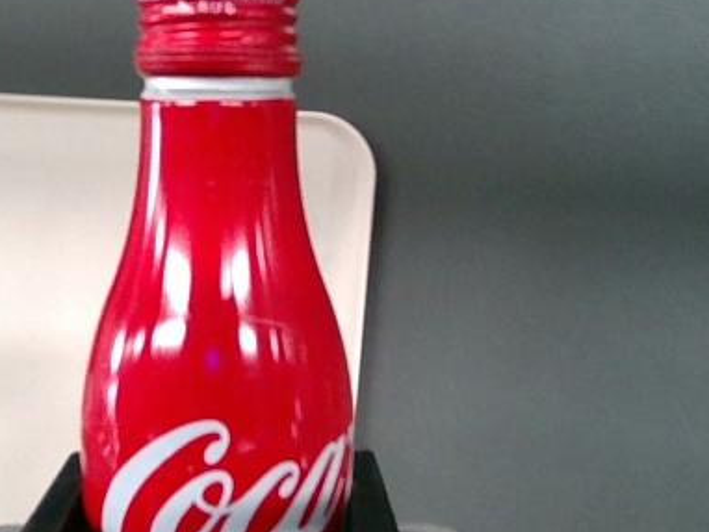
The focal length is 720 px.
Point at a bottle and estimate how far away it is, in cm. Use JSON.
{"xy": [218, 390], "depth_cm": 10.7}
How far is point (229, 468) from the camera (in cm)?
10.8
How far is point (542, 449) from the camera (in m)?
0.38
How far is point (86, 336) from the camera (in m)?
0.41
